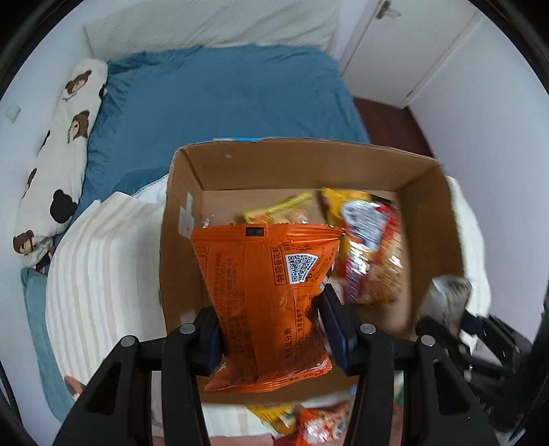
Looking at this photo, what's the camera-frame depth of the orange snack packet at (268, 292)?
about 3.6 in
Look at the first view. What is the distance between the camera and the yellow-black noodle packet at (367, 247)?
about 10.0 in
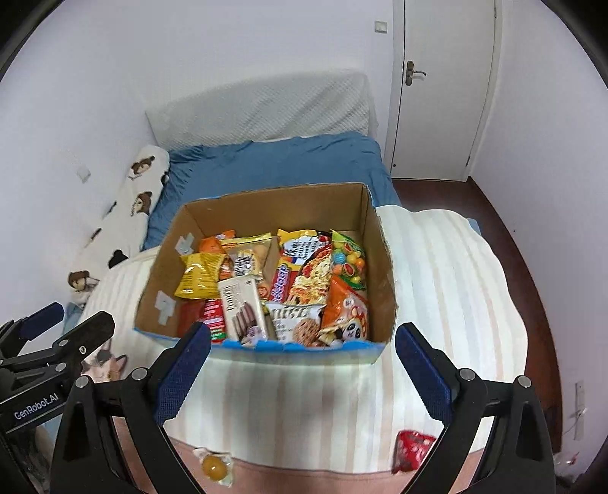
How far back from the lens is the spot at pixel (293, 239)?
about 17.1 in
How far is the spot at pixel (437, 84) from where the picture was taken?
about 43.9 in
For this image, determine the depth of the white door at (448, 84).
about 42.8 in
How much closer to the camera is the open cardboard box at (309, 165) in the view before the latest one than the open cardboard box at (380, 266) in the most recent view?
2.6 in
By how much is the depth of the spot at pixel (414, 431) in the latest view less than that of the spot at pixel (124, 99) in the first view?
18.7 in
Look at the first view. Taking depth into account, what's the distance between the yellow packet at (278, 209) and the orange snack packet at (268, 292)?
about 7.1 in
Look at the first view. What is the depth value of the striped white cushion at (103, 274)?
about 8.9 in
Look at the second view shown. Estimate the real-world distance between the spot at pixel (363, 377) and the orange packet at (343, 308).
about 4.2 in
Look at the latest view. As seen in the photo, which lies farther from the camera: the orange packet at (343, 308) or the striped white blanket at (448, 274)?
the striped white blanket
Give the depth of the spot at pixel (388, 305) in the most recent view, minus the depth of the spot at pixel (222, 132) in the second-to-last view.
-19.1 in
